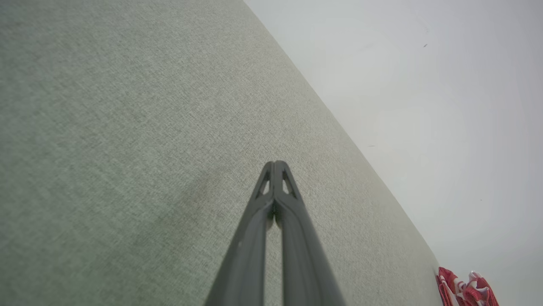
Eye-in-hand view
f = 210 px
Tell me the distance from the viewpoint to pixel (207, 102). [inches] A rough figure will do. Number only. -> 7
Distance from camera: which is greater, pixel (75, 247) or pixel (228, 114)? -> pixel (228, 114)
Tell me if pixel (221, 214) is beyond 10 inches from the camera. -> Nope
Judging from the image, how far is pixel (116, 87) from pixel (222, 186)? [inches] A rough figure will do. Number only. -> 4
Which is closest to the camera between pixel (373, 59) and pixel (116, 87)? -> pixel (116, 87)
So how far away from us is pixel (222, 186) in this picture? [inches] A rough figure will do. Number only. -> 6
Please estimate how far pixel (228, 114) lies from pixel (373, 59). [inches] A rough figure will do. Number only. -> 19
